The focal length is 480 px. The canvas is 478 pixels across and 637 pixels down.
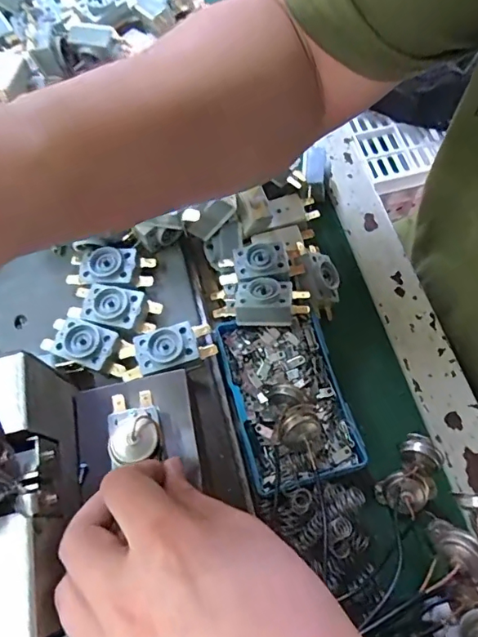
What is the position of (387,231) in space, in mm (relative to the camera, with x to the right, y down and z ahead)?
(122, -71, 383)

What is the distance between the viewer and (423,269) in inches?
15.98

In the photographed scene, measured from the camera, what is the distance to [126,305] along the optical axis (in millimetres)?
317

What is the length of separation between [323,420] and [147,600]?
168 millimetres

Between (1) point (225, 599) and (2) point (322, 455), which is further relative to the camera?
(2) point (322, 455)

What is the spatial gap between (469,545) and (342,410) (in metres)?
0.104

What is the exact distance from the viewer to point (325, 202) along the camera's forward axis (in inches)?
15.47

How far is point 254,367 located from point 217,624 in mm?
180

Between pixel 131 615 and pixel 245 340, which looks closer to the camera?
pixel 131 615

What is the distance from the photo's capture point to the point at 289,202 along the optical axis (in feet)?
1.223

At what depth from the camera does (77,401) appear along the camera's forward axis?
0.291 m

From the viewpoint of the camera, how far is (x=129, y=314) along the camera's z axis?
0.316 meters

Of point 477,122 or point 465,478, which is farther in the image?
point 465,478

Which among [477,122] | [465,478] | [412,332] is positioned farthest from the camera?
[412,332]

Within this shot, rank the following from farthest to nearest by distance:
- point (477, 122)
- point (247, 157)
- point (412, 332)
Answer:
point (412, 332)
point (477, 122)
point (247, 157)

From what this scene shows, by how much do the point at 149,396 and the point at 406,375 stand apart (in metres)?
0.177

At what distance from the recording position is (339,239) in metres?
0.378

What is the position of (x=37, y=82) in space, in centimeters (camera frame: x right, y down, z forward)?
(-16.4, -19.3, 39.7)

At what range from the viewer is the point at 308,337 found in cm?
33.1

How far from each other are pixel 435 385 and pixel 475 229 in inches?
4.32

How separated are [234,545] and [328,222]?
0.271 meters

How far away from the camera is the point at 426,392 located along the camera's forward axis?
328 mm

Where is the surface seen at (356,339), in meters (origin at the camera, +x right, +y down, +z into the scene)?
(0.086, 0.015, 0.345)
